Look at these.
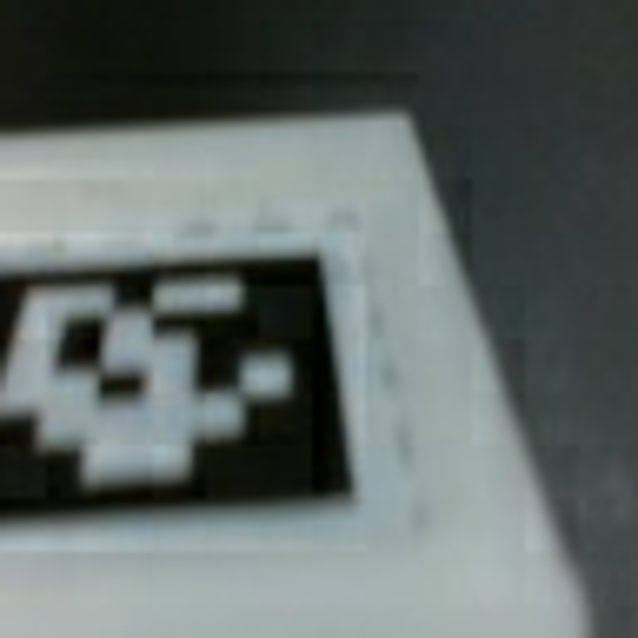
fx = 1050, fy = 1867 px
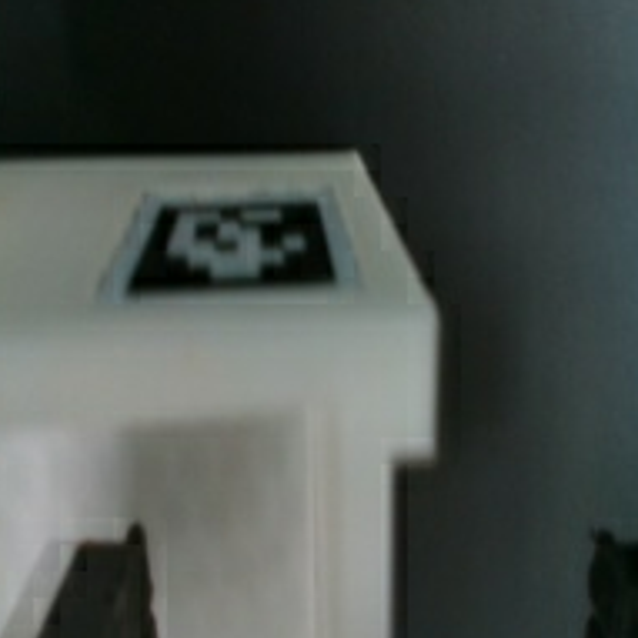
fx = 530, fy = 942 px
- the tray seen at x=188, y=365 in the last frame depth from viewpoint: 1.7 inches.
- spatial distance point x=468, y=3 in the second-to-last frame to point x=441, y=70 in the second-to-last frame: 0.2 inches.
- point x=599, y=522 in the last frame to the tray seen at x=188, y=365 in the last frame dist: 3.7 inches.
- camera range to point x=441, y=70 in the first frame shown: 4.9 inches.
